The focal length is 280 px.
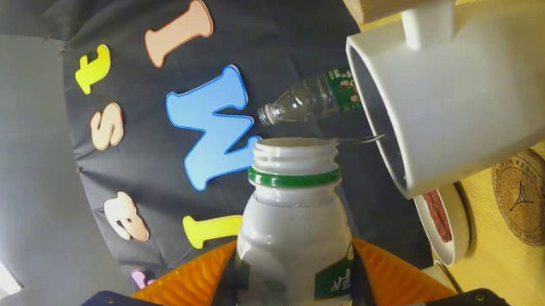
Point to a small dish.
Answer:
[444,222]

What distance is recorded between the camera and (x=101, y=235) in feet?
3.627

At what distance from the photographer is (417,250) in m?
0.661

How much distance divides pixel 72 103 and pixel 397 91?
145.3 cm

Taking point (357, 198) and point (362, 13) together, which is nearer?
point (362, 13)

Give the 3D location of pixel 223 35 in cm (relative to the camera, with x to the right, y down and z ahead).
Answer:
(-16.2, -41.7, 79.5)

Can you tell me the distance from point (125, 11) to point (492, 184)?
125.1 centimetres

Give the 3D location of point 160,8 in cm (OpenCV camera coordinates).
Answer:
(-44.0, -60.4, 86.1)

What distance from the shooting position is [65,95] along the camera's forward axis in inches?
43.20

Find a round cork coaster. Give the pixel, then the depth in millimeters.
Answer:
[527,196], 116 millimeters

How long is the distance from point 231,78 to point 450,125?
791 millimetres

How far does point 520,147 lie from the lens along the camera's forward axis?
0.065 metres

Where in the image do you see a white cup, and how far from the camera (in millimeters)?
(495, 85), 58 millimeters

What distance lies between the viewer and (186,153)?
0.870 m

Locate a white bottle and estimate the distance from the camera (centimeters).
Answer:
[295,264], 9.9 centimeters

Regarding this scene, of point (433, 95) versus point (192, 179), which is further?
point (192, 179)

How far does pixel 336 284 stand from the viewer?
0.104 m

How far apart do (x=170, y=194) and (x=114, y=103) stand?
1.568 feet

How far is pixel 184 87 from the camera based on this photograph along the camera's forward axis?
0.855 meters

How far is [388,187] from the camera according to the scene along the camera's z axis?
675 mm
